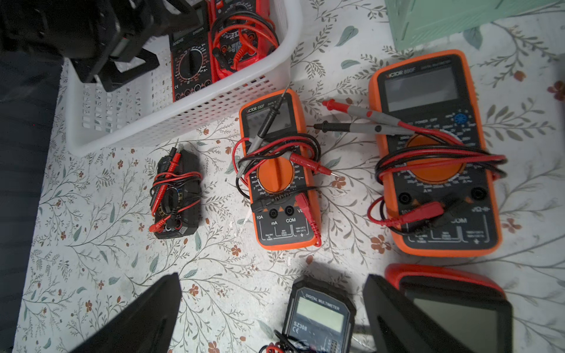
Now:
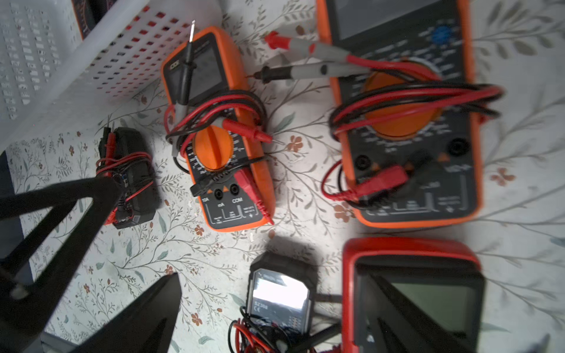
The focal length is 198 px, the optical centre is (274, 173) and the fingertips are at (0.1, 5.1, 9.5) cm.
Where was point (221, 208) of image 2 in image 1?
[274, 226]
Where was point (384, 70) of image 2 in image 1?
[424, 134]
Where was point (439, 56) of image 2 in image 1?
[460, 131]
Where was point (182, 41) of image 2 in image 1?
[261, 95]
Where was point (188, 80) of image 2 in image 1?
[271, 121]
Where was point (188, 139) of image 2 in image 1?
[257, 165]
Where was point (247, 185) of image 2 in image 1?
[306, 206]
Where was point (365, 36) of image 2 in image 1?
[408, 112]
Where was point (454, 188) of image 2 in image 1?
[478, 224]
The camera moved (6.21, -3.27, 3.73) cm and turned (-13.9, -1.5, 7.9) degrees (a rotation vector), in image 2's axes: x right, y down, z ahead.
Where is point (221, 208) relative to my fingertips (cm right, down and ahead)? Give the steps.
Match in image 1: (274, 226)
Lens distortion: small
With the camera's turn undone = (274, 226) rotated by (13.9, 1.5, -7.9) degrees = (283, 176)
Parallax in x = 283 - 221 = 62 px
Pixels from centre = 283 - 274 = 9 px
Depth = (focal length * move right - pixels from centre * move ahead) / parallax = (198 * 6.21 - 9 * 3.73) / 62 = (1229.58 - 33.57) / 62 = 1196.01 / 62 = 19.3 cm
Right of the camera ~ -5.2 cm
Down from the camera ~ 3.1 cm
From the fingertips = (right, down, depth) - fingertips = (-5.2, 3.1, 19.3) - (0.1, 5.1, 9.5) = (-5.3, -2.0, 9.8) cm
Between the fingers? no
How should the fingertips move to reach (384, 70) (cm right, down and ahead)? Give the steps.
Match in image 1: (424, 134)
Lens distortion: small
With the camera's turn undone = (424, 134) rotated by (13.9, 1.5, -7.9) degrees = (437, 55)
Parallax in x = 437 - 384 = 53 px
Pixels from centre = 437 - 274 = 163 px
Depth = (focal length * move right - pixels from centre * move ahead) / parallax = (198 * 6.21 - 163 * 3.73) / 53 = (1229.58 - 607.99) / 53 = 621.59 / 53 = 11.7 cm
Right of the camera ~ 6.5 cm
Down from the camera ~ -5.7 cm
From the fingertips = (right, down, depth) - fingertips = (6.5, -5.7, 11.7) - (0.1, 5.1, 9.5) = (6.4, -10.8, 2.2) cm
Between the fingers? no
